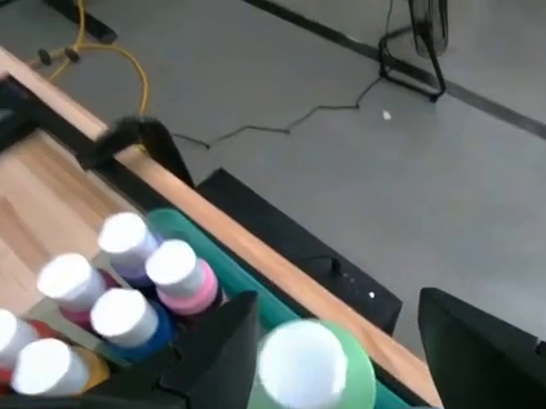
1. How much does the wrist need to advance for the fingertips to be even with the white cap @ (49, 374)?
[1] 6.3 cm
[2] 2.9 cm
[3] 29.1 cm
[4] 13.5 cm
[1] 6.3 cm
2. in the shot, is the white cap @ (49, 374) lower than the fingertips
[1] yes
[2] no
[1] yes
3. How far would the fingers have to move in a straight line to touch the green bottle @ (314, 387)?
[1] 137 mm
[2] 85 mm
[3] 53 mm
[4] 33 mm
[4] 33 mm
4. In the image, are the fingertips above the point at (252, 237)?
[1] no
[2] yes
[1] no
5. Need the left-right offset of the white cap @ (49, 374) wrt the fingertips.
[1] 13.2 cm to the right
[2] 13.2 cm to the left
[2] 13.2 cm to the left
